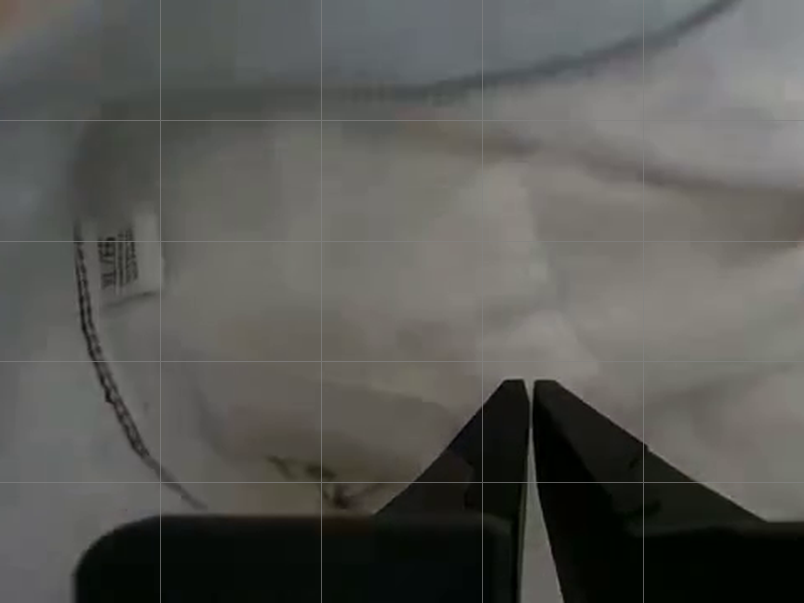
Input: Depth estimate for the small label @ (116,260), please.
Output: Approximately 13.3 centimetres.
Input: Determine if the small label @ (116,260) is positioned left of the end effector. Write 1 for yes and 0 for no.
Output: 1
